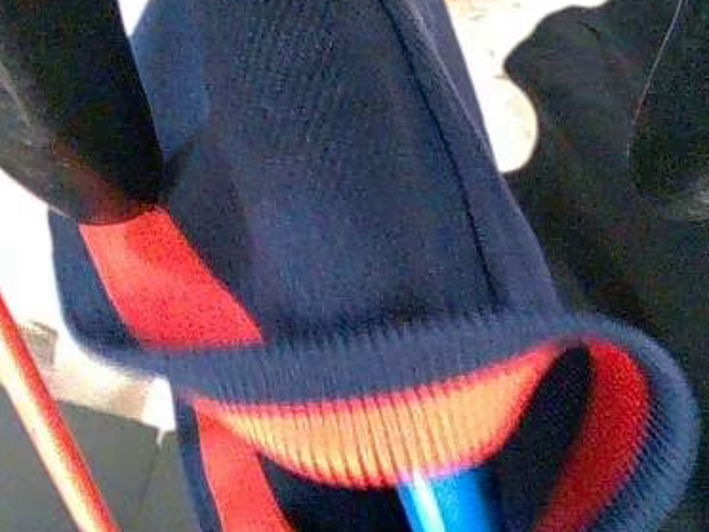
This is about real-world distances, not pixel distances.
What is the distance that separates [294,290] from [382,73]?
27 millimetres

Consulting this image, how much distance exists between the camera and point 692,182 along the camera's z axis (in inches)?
3.51

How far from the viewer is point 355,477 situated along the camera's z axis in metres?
0.070

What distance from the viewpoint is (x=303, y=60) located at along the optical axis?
0.082m

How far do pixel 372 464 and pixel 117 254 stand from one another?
47mm

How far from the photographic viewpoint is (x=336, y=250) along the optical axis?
0.243ft

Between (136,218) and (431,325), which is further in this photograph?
(136,218)

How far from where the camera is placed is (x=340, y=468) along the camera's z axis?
70 mm

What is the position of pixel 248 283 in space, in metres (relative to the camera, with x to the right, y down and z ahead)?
(-0.011, 0.002, 0.080)

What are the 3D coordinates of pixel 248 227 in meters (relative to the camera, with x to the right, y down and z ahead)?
(-0.011, -0.004, 0.082)

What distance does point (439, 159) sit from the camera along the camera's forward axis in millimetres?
83

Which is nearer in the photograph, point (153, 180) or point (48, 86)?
point (48, 86)

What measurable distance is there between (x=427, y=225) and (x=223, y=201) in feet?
0.082

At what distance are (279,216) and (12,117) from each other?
27 millimetres

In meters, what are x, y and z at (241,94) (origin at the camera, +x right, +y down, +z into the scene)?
(-0.012, -0.019, 0.084)

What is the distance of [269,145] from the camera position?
80 mm

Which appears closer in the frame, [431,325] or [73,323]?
[431,325]

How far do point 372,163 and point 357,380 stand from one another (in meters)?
0.024

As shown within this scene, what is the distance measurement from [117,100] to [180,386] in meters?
0.033

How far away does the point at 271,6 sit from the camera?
8.4 cm

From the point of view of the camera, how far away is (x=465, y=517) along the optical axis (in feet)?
0.261
